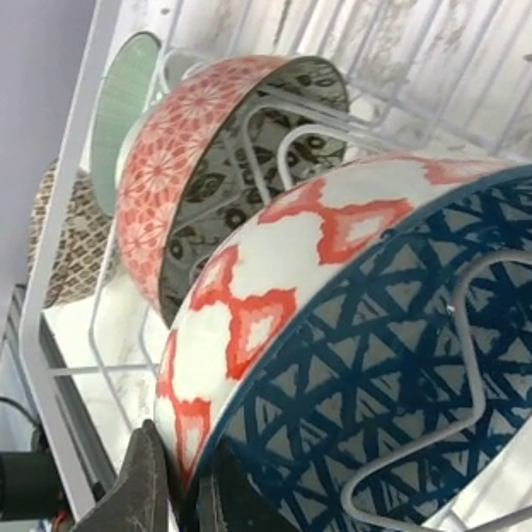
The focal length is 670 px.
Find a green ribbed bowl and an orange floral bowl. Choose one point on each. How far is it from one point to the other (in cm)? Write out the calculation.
Green ribbed bowl: pixel (121, 104), depth ≈ 44.8 cm
Orange floral bowl: pixel (314, 357), depth ≈ 17.8 cm
Gap in the image plane ≈ 18.8 cm
Depth gap = 44.8 - 17.8 = 27.0 cm
Total distance = √(gap in the image plane² + depth gap²) = √(18.8² + 27.0²) = 32.9 cm
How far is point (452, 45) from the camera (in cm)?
26.7
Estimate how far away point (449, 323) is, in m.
0.183
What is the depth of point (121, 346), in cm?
53.7
